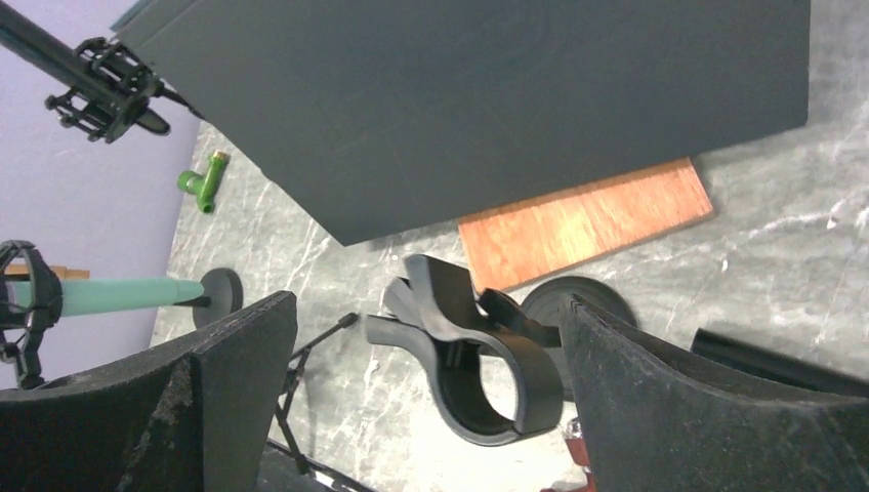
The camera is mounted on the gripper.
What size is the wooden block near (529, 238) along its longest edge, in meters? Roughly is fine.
0.22
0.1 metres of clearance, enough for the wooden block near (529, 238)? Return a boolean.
True
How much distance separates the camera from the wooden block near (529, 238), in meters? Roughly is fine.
0.43
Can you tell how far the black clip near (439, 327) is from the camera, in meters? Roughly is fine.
0.20
